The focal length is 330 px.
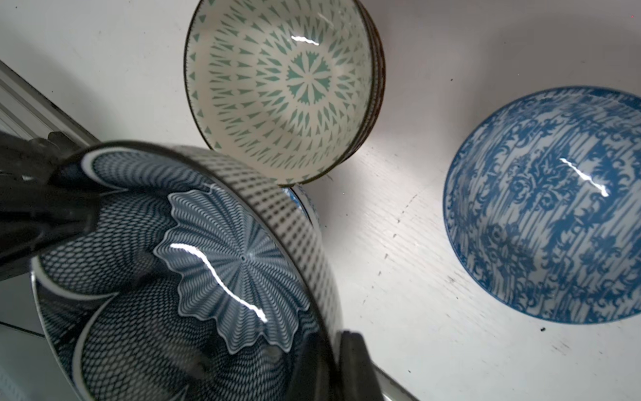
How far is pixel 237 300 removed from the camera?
0.480 ft

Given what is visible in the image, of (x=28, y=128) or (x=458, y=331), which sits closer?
(x=458, y=331)

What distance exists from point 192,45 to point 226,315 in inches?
5.43

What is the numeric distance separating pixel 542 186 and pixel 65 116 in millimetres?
501

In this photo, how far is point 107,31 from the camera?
332 mm

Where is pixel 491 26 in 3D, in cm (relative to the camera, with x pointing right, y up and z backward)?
(11.3, 10.7, -20.3)

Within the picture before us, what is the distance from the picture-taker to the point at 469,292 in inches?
9.97

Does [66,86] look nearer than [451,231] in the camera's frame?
No

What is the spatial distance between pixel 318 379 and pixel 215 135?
0.507 ft

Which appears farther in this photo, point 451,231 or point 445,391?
point 445,391

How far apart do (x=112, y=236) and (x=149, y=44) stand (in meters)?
0.262

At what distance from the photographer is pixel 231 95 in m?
0.210

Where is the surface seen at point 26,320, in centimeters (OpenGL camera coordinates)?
(-45.0, -16.7, -53.1)

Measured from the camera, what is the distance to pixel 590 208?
19.9cm

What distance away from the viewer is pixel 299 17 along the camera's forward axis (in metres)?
0.197

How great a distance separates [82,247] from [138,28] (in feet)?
0.918

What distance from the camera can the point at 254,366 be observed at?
0.455ft

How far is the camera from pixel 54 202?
0.315 ft

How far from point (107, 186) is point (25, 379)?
67.1cm

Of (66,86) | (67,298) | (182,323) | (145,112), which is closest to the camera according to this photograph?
(67,298)

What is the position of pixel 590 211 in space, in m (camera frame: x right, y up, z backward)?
(0.166, -0.006, -0.199)

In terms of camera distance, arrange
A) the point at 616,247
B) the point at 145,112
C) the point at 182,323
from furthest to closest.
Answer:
the point at 145,112 → the point at 616,247 → the point at 182,323

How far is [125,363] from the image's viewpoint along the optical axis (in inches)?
5.31
